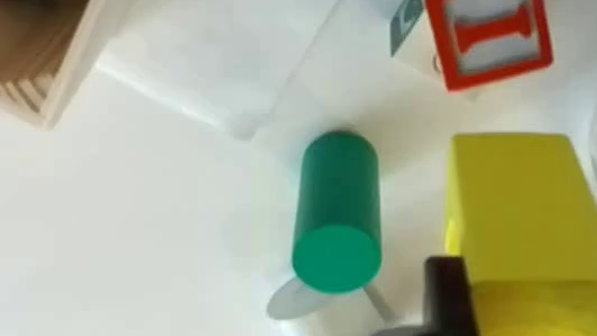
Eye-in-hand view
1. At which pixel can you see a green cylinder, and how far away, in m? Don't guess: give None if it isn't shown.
[339, 202], 0.26m
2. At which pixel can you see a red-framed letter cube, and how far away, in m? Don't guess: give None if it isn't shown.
[488, 28], 0.21m
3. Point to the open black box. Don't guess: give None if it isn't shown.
None
